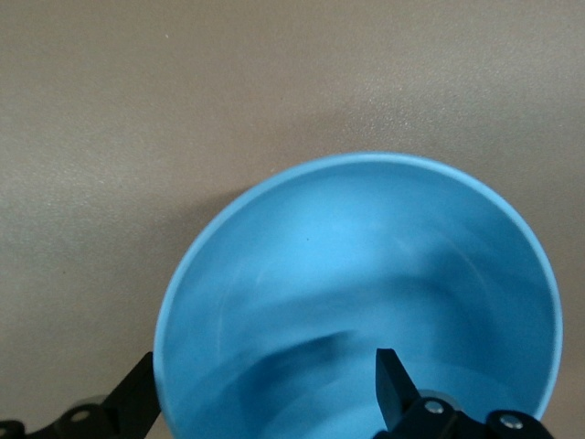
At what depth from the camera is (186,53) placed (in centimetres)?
14.7

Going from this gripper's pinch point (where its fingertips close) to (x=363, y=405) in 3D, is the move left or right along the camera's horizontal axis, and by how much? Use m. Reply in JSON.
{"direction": "right", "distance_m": 0.042}

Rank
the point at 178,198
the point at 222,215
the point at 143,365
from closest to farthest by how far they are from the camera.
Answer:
the point at 222,215, the point at 143,365, the point at 178,198

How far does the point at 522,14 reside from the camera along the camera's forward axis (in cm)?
15.3

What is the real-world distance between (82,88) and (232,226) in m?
0.09

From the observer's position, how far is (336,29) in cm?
15.0

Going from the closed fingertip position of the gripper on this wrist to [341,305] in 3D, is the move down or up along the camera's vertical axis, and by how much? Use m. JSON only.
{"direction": "up", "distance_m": 0.025}

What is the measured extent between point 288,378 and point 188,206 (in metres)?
0.09

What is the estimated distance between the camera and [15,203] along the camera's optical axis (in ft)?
0.50

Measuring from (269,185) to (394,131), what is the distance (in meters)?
0.08

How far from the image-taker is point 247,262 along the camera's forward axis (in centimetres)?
14.6

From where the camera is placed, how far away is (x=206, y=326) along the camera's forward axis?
139 mm

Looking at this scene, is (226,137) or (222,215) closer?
(222,215)

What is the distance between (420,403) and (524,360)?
0.186ft

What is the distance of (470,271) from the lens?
0.15m

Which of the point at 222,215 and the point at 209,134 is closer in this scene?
the point at 222,215

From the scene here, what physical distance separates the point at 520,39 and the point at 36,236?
231 millimetres

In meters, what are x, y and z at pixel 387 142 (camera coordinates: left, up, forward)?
(-0.041, 0.036, 0.158)

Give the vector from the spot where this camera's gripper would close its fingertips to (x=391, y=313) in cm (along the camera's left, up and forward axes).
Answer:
(-5.5, 2.0, 0.0)

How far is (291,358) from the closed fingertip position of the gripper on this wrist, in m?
0.009

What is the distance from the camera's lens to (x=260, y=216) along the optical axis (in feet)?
0.45

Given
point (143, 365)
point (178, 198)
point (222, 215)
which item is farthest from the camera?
point (178, 198)

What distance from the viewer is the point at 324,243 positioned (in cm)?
15.5

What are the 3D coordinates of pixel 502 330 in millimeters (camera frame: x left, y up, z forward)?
(-83, -43, 141)

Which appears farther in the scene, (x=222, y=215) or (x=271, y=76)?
(x=271, y=76)

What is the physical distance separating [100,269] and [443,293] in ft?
0.51

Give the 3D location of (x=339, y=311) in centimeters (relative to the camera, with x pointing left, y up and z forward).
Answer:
(-2.0, -4.0, 16.3)
